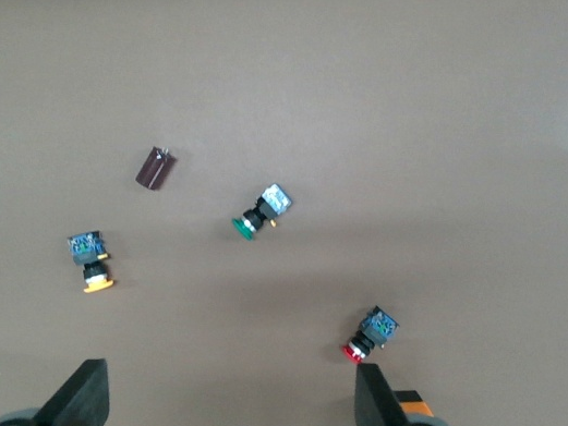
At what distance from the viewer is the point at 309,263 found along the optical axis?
0.577 metres

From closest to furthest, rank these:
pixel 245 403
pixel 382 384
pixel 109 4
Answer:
pixel 382 384
pixel 109 4
pixel 245 403

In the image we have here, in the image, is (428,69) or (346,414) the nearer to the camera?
(428,69)

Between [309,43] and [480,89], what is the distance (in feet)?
0.756

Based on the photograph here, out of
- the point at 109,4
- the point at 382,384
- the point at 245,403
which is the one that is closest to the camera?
the point at 382,384

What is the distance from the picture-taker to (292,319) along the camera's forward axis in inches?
22.97

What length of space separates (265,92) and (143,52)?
0.555 feet

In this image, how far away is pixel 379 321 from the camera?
1.837 ft

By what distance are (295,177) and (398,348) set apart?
0.276 metres

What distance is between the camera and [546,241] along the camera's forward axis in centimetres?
57.9

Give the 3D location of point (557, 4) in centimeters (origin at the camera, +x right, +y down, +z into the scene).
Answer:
(34.6, -26.4, 55.1)

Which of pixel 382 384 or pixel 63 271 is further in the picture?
pixel 63 271

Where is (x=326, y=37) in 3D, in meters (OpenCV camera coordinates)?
(0.055, -0.227, 0.549)

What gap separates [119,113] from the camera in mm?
553

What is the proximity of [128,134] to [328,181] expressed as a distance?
276 millimetres

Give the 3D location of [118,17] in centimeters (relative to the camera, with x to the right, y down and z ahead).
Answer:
(-21.7, -25.6, 54.2)

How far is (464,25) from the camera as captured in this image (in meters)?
0.551

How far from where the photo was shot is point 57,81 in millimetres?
548

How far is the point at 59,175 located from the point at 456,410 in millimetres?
641

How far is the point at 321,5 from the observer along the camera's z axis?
54.5 cm

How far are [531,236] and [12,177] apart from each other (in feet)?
2.328

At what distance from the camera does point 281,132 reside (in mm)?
559

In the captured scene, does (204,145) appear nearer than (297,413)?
Yes
